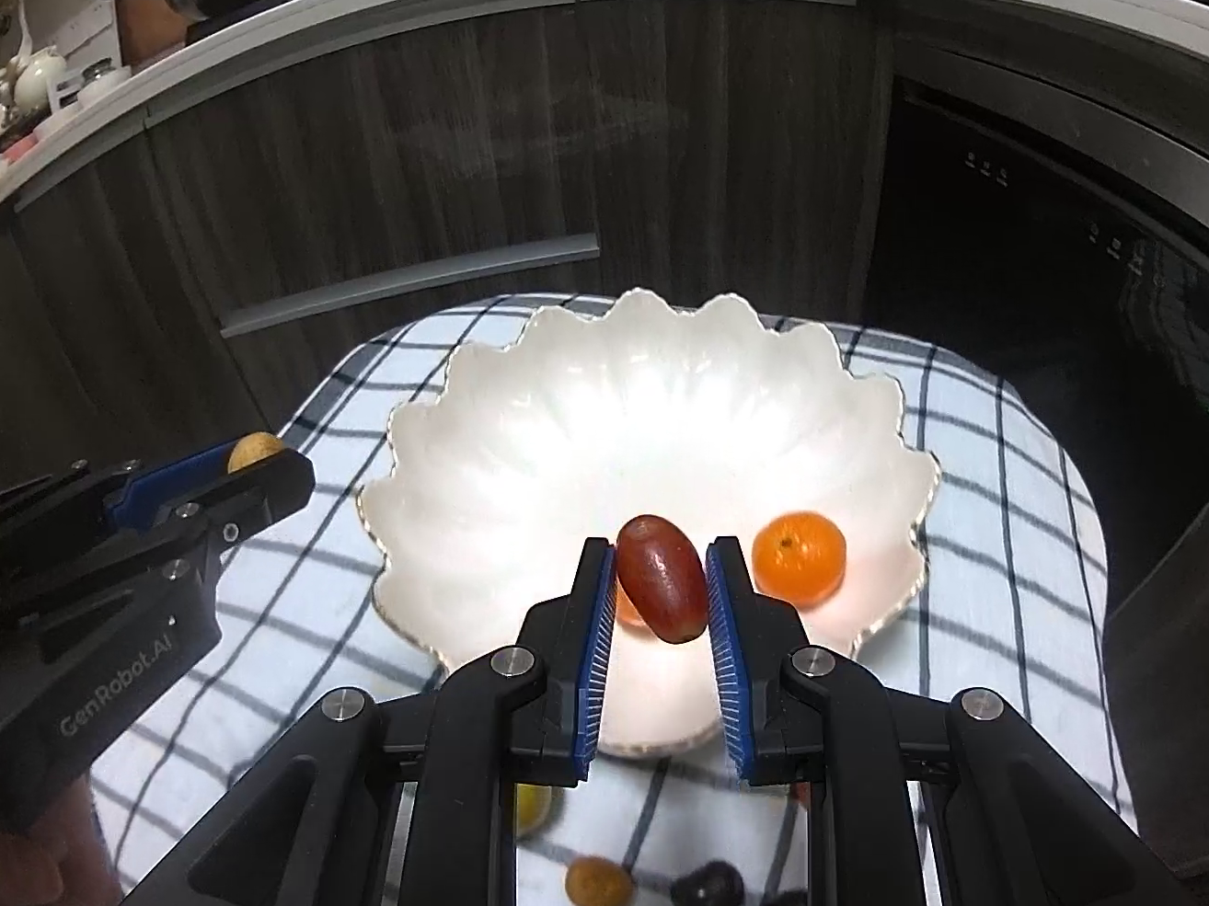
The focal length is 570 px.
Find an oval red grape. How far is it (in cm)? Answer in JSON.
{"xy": [662, 578], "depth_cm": 11.1}
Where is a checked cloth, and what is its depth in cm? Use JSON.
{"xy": [1002, 466], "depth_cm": 31.9}
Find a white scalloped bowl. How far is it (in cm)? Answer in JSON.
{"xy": [651, 393], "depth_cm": 37.2}
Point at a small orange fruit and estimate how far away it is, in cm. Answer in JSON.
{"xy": [599, 886], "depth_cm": 15.2}
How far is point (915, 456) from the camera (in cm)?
25.7
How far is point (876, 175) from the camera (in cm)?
71.7
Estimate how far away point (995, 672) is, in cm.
22.1
